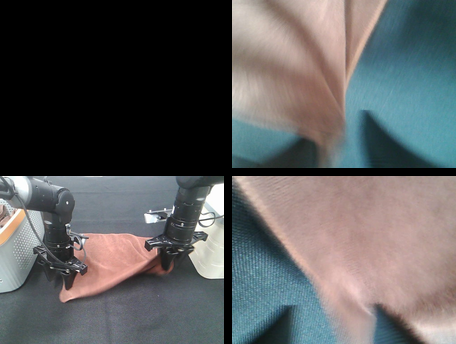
**Question:** How far is the towel at [369, 231] from where the picture was taken?
(A) 12.8 centimetres
(B) 7.9 centimetres
**Answer:** A

**Question:** Checking alignment with the towel at [369, 231]: does the arm go left or right?
(A) right
(B) left
**Answer:** A

**Question:** camera view, up or down, to get the fingers pointed at the towel at [369, 231]
(A) down
(B) up
**Answer:** B

